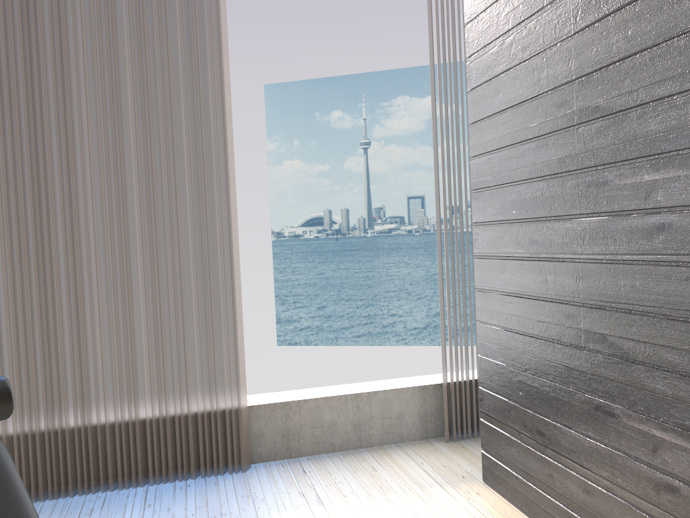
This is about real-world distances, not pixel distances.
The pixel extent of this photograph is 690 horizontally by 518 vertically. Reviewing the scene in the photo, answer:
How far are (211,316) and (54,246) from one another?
26.5 inches

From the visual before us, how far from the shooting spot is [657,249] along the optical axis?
1.42 metres

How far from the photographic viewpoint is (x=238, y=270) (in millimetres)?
2566

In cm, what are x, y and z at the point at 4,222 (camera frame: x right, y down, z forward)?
(-131, -14, 231)

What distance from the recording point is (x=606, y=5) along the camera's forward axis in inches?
60.7

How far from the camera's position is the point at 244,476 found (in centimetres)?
251

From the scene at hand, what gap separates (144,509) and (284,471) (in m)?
0.58

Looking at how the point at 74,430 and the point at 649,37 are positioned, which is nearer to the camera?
the point at 649,37

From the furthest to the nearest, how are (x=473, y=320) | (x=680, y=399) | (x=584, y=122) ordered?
1. (x=473, y=320)
2. (x=584, y=122)
3. (x=680, y=399)

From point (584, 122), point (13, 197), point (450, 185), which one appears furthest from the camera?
point (450, 185)

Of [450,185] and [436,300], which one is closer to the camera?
[450,185]

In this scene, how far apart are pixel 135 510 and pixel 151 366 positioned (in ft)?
1.78

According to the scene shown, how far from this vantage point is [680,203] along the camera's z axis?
134cm

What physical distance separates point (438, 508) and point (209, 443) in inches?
39.3

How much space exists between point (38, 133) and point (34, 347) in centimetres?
84

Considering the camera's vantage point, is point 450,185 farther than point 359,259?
No

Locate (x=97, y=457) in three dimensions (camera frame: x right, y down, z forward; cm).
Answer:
(-101, 81, 243)

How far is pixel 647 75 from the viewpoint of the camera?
1.42 metres

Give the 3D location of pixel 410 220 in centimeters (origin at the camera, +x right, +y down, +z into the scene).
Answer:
(348, -205, 3167)

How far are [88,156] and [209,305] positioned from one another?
30.3 inches

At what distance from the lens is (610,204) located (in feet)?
5.13

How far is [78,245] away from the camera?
2369mm

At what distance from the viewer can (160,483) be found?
2.47 m
